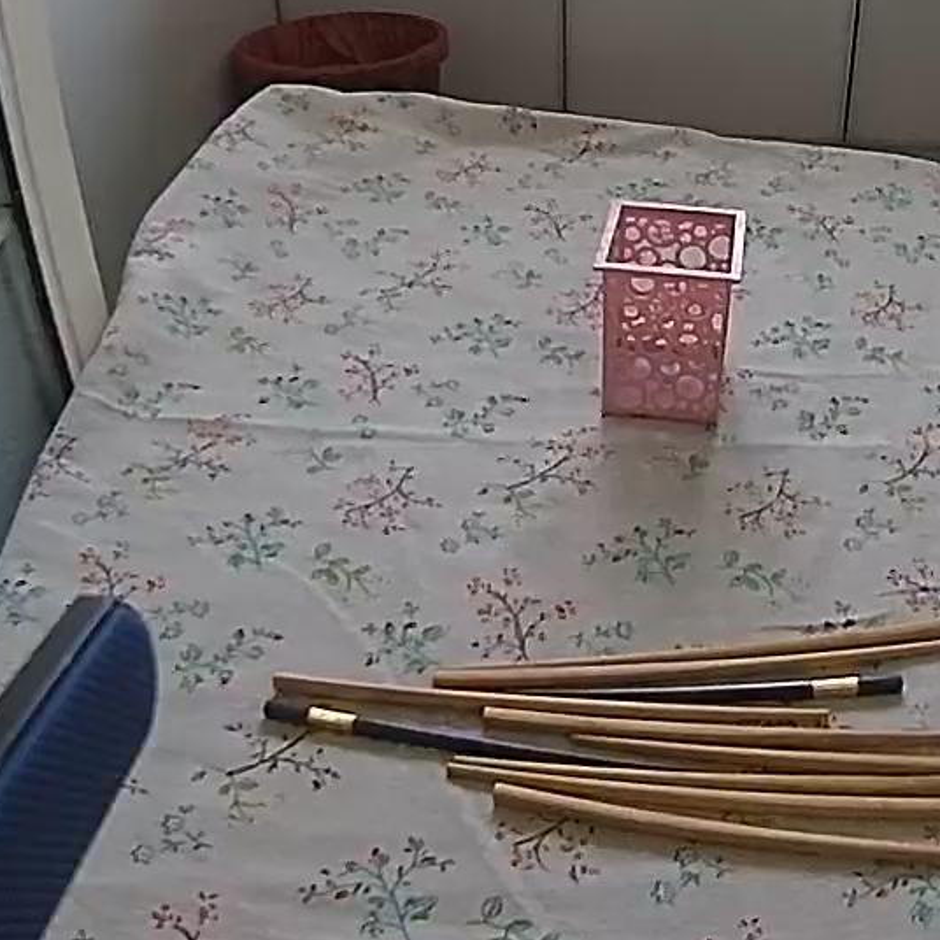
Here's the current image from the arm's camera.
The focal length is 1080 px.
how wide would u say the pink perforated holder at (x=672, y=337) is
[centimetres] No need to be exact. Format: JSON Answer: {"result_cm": 7}
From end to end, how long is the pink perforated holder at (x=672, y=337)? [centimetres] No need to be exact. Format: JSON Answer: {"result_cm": 12}
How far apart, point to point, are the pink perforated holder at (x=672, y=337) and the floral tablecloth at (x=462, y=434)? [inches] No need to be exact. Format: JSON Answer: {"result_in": 5}
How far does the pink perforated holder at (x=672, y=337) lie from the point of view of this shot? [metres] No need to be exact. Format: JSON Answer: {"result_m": 0.58}
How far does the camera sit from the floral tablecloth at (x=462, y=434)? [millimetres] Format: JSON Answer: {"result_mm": 604}
